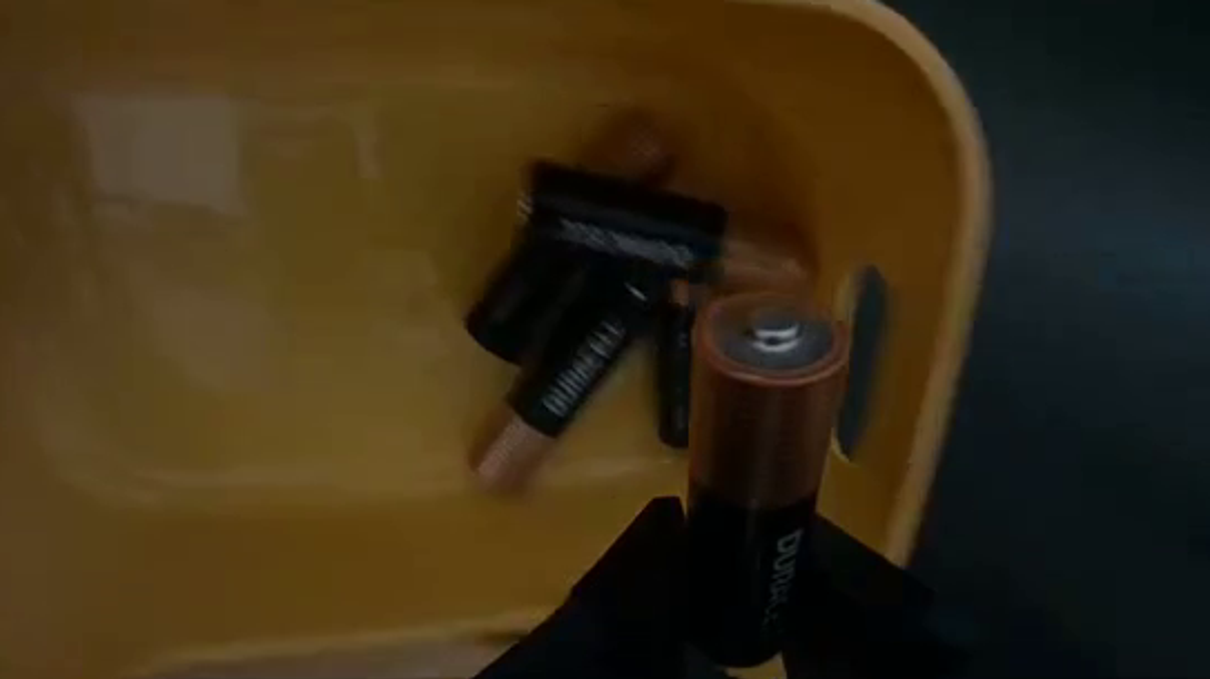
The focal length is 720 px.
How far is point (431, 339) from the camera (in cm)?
14.3
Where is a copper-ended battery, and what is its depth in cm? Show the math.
Pixel: (769, 343)
Opposite edges: (690, 477), (819, 482)
Size in the image = √((819 − 690)² + (482 − 477)²) = 129 px
True size ≈ 1.4 cm
Distance from the camera = focal length × true size / size in the image = 720 × 1.4 / 129 = 7.8 cm
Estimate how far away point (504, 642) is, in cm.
13.4
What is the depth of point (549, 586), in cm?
13.6
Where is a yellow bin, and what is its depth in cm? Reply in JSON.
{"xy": [235, 165], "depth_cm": 12.3}
